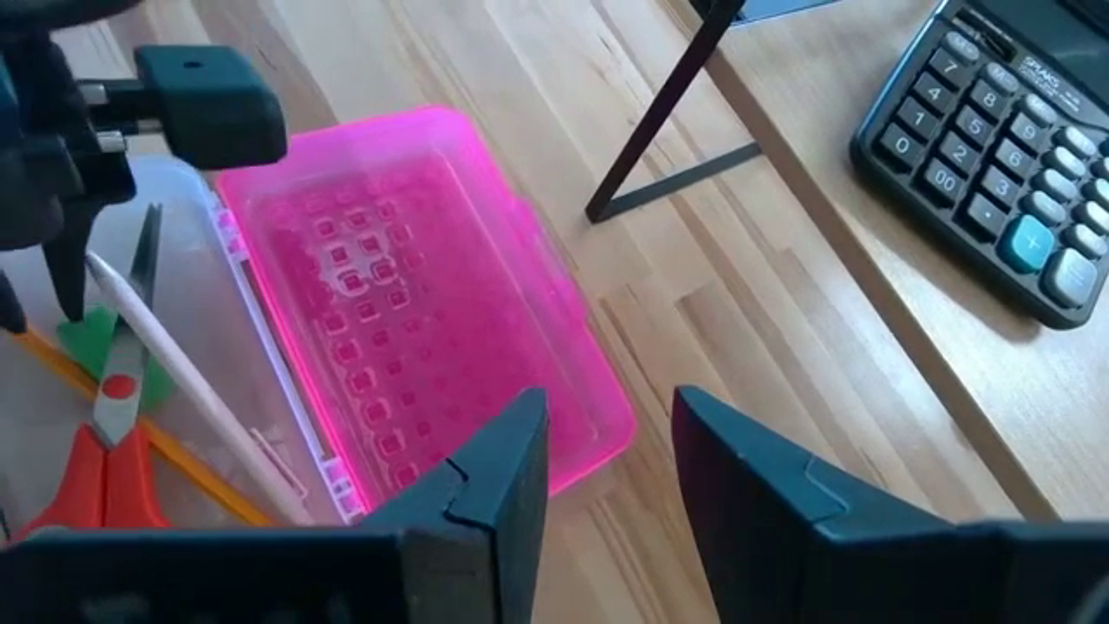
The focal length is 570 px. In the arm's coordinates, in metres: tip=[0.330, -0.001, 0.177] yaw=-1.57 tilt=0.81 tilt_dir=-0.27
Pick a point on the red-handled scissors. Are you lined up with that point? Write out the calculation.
Red-handled scissors: pixel (106, 500)
Where the gripper would land if lowered straight down: (482, 502)
Offset right in the image ≈ -0.151 m
Offset up in the image ≈ -0.006 m
Image right, in the arm's axes = (cos(yaw), sin(yaw)) = (cos(-1.57), sin(-1.57)) = (0.001, -1.000)
Image up, in the arm's axes = (-sin(yaw), cos(yaw)) = (1.000, 0.001)
Move = offset right · image right + offset up · image up = -0.151 · (0.001, -1.000) + (-0.006) · (1.000, 0.001) = (-0.006, 0.151) m
Target = tip + move = (0.330, -0.001) + (-0.006, 0.151) = (0.324, 0.150) m
Length of the move = √((-0.006)² + 0.151²) = 0.151 m
Lined up (within 0.02 m)? 0.151 ≥ 0.02, so no
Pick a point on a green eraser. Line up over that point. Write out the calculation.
Green eraser: pixel (82, 337)
Where the gripper would land if lowered straight down: (482, 502)
Offset right in the image ≈ -0.179 m
Offset up in the image ≈ 0.060 m
Image right, in the arm's axes = (cos(yaw), sin(yaw)) = (cos(-1.57), sin(-1.57)) = (0.001, -1.000)
Image up, in the arm's axes = (-sin(yaw), cos(yaw)) = (1.000, 0.001)
Move = offset right · image right + offset up · image up = -0.179 · (0.001, -1.000) + 0.060 · (1.000, 0.001) = (0.060, 0.179) m
Target = tip + move = (0.330, -0.001) + (0.060, 0.179) = (0.390, 0.178) m
Length of the move = √(0.060² + 0.179²) = 0.189 m
Already lined up (within 0.02 m)? 0.189 ≥ 0.02, so no
